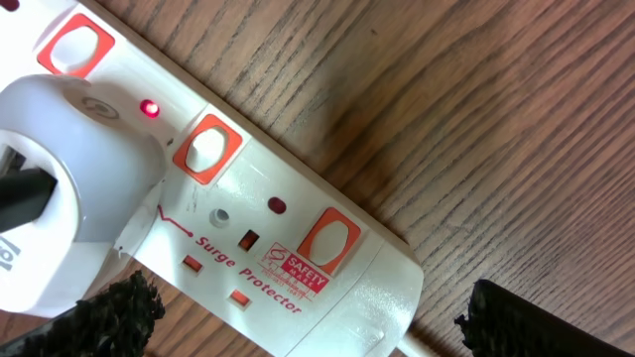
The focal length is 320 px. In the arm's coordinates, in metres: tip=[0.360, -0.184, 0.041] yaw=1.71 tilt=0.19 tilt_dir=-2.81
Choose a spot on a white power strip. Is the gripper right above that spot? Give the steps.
White power strip: at (261, 242)
Going straight down, the gripper lands at: (316, 257)
Error right in the picture ≈ -0.020 m
Error up in the picture ≈ 0.005 m
Picture right, in the arm's axes = (cos(yaw), sin(yaw)) = (cos(1.71), sin(1.71)) = (-0.139, 0.990)
Picture up, in the arm's axes = (-sin(yaw), cos(yaw)) = (-0.990, -0.139)
Move = error right * picture right + error up * picture up = -0.020 * (-0.139, 0.990) + 0.005 * (-0.990, -0.139) = (-0.002, -0.020) m
Target = tip + move = (0.360, -0.184) + (-0.002, -0.020) = (0.358, -0.204) m
Length of the move = sqrt((-0.002)^2 + (-0.020)^2) = 0.02010 m
Lined up (within 0.02 m)? 0.02010 >= 0.02, so no
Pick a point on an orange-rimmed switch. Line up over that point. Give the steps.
Orange-rimmed switch: at (329, 241)
Going straight down, the gripper lands at: (316, 257)
Error right in the picture ≈ 0.005 m
Error up in the picture ≈ 0.005 m
Picture right, in the arm's axes = (cos(yaw), sin(yaw)) = (cos(1.71), sin(1.71)) = (-0.139, 0.990)
Picture up, in the arm's axes = (-sin(yaw), cos(yaw)) = (-0.990, -0.139)
Move = error right * picture right + error up * picture up = 0.005 * (-0.139, 0.990) + 0.005 * (-0.990, -0.139) = (-0.006, 0.004) m
Target = tip + move = (0.360, -0.184) + (-0.006, 0.004) = (0.354, -0.180) m
Length of the move = sqrt((-0.006)^2 + 0.004^2) = 0.007 m
Lined up to begin with (within 0.02 m)? 0.007 < 0.02, so yes
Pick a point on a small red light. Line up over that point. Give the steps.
Small red light: at (149, 107)
Going straight down, the gripper lands at: (316, 257)
Error right in the picture ≈ -0.057 m
Error up in the picture ≈ 0.052 m
Picture right, in the arm's axes = (cos(yaw), sin(yaw)) = (cos(1.71), sin(1.71)) = (-0.139, 0.990)
Picture up, in the arm's axes = (-sin(yaw), cos(yaw)) = (-0.990, -0.139)
Move = error right * picture right + error up * picture up = -0.057 * (-0.139, 0.990) + 0.052 * (-0.990, -0.139) = (-0.044, -0.064) m
Target = tip + move = (0.360, -0.184) + (-0.044, -0.064) = (0.316, -0.248) m
Length of the move = sqrt((-0.044)^2 + (-0.064)^2) = 0.078 m
Lined up to begin with (within 0.02 m)? 0.078 >= 0.02, so no
